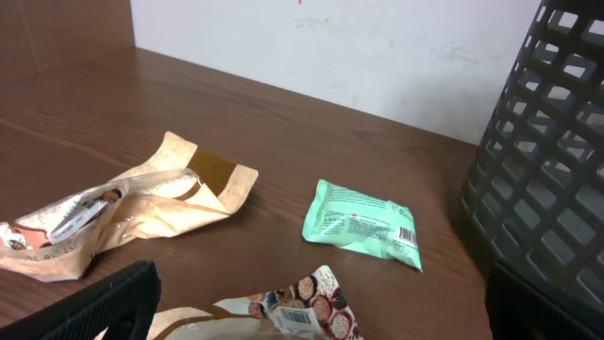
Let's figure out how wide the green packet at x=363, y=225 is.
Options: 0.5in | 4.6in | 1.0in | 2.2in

2.2in

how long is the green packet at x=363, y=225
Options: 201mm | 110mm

110mm

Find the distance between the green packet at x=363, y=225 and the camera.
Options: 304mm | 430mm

304mm

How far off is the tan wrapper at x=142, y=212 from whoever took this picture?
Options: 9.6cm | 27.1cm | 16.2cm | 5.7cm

27.1cm

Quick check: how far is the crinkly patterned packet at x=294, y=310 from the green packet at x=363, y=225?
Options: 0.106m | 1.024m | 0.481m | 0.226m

0.106m

